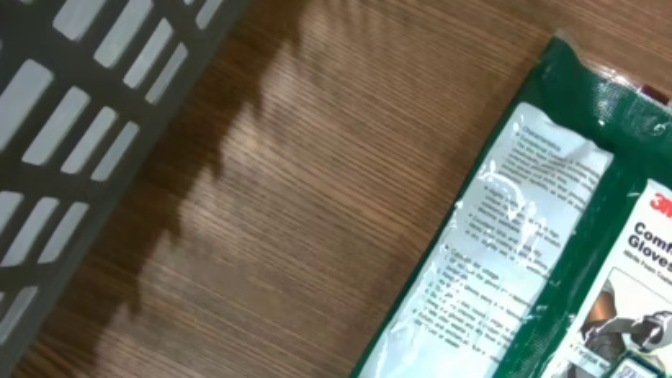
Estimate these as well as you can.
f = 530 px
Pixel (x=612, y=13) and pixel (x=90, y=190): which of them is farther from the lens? pixel (x=612, y=13)
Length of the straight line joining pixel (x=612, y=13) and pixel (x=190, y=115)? 220mm
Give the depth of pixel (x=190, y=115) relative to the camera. 275mm
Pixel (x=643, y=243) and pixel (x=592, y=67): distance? 92mm
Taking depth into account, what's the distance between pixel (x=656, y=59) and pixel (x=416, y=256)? 159mm
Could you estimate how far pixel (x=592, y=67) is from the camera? 257mm
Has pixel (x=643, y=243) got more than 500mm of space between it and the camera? no
